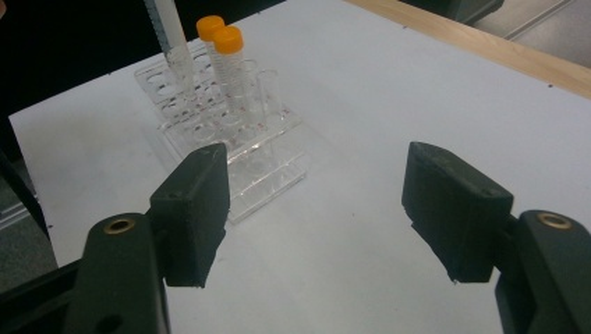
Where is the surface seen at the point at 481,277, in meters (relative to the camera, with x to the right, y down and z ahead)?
(0.046, 0.028, 0.075)

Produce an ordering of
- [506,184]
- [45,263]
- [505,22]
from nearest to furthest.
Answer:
[506,184] → [45,263] → [505,22]

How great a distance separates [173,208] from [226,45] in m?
0.173

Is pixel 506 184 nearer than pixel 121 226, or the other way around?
pixel 121 226

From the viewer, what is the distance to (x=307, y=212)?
258 millimetres

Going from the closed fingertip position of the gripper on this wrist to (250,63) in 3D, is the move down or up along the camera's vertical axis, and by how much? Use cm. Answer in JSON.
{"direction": "up", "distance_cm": 8.1}

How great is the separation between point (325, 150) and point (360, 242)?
0.100 meters

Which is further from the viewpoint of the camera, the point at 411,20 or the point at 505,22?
the point at 505,22

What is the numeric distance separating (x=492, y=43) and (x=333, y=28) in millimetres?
230

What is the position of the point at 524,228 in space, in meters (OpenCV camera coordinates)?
(0.049, 0.013, 0.064)

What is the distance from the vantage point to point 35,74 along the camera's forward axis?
54.9 cm

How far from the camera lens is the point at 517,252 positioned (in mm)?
65

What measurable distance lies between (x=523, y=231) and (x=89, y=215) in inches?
12.36

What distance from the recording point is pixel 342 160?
29.0 cm

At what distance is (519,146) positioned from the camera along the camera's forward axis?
0.287 metres

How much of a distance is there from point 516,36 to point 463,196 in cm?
209.8

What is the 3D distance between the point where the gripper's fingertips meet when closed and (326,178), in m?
0.167

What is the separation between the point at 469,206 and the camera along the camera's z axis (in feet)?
0.234

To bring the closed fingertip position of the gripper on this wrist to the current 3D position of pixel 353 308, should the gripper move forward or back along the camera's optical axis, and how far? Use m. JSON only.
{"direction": "forward", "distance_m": 0.095}

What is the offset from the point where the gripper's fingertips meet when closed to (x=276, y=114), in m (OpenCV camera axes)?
(-0.023, -0.047, 0.121)

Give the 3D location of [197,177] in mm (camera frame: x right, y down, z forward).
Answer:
(-25, 3, 78)

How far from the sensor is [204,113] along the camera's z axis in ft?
0.799

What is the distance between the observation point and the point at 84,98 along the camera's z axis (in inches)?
15.09

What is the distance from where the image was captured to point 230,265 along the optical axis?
0.233 meters

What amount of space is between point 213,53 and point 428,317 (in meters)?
0.241

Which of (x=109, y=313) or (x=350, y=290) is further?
(x=350, y=290)

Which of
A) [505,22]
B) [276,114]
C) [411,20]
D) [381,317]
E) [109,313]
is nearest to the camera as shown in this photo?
[109,313]
